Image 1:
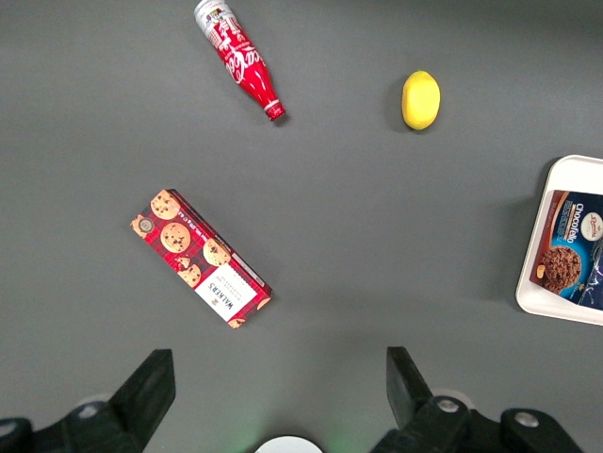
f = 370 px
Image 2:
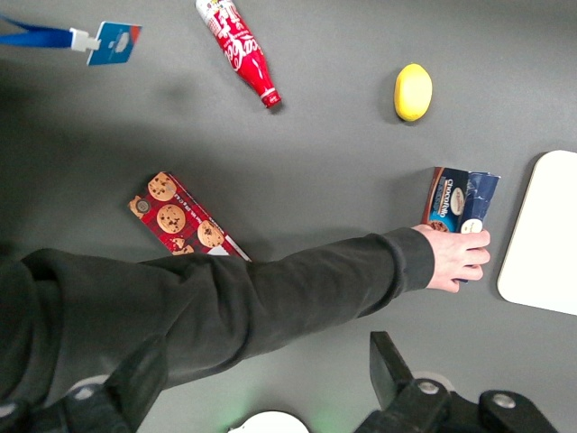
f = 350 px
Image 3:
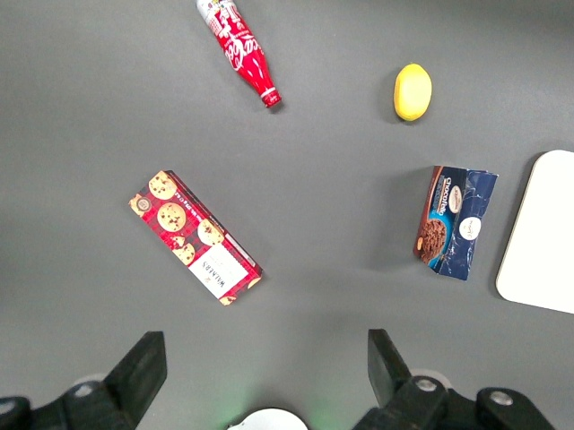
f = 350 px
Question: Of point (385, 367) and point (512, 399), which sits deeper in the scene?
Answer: point (385, 367)

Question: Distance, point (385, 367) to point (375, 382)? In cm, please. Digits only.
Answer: 2.0

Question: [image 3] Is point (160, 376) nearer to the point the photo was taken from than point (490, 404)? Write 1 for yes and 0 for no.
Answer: 0

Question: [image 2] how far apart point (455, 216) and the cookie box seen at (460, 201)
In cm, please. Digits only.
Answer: 2.0

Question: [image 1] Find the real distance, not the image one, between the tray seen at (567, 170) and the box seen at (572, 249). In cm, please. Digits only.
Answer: 14.0

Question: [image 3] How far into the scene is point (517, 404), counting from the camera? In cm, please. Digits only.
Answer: 9.2

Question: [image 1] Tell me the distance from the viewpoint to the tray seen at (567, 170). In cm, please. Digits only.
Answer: 55.8

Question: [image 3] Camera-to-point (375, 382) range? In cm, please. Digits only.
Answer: 13.4

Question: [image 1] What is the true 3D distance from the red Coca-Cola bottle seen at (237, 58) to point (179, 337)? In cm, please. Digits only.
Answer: 44.6

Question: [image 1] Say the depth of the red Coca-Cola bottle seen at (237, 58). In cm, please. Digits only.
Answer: 48.8

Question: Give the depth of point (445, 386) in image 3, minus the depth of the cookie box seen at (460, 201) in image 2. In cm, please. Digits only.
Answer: -36.4

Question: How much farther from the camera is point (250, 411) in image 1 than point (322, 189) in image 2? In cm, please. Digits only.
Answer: 11.0

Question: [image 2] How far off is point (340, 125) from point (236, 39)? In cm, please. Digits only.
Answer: 18.4

